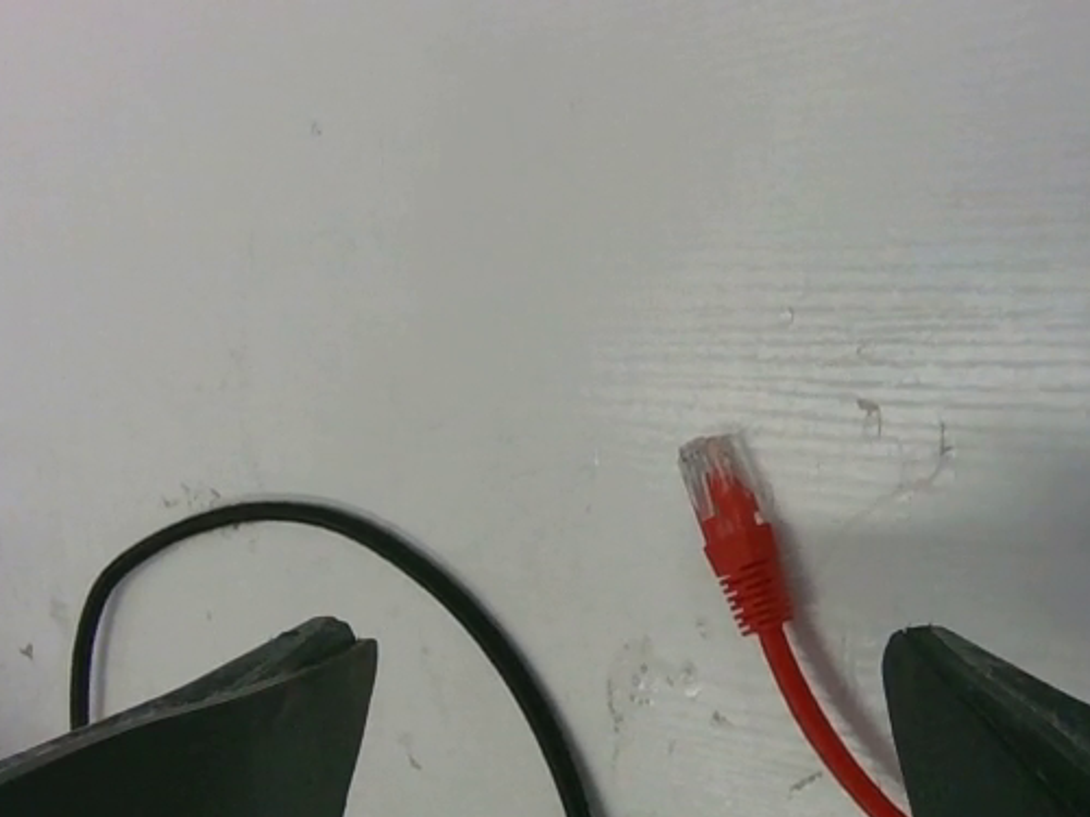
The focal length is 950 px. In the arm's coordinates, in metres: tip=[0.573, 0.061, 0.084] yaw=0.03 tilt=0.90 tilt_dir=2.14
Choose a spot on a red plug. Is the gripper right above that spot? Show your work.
Red plug: at (722, 489)
Going straight down, the gripper lands at: (787, 573)
Offset right in the image ~ -0.013 m
Offset up in the image ~ 0.017 m
Image right, in the arm's axes = (cos(yaw), sin(yaw)) = (cos(0.03), sin(0.03)) = (1.000, 0.030)
Image up, in the arm's axes = (-sin(yaw), cos(yaw)) = (-0.030, 1.000)
Move = offset right * image right + offset up * image up = -0.013 * (1.000, 0.030) + 0.017 * (-0.030, 1.000) = (-0.014, 0.017) m
Goal = tip + move = (0.573, 0.061) + (-0.014, 0.017) = (0.559, 0.078) m
Length of the move = sqrt((-0.014)**2 + 0.017**2) = 0.022 m
Lined up (within 0.02 m)? 0.022 >= 0.02, so no
